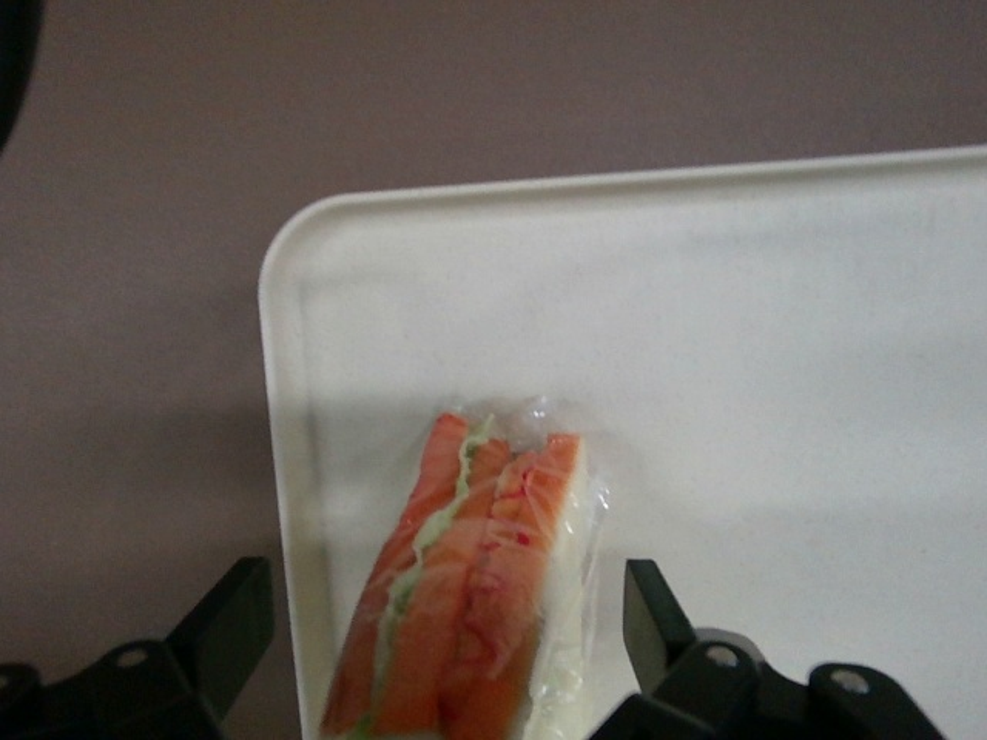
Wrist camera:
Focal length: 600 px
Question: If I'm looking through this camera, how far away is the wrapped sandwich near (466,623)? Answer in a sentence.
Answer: It's roughly 5.4 in from the lens.

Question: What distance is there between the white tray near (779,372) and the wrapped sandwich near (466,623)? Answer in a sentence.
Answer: That's roughly 5.6 in.

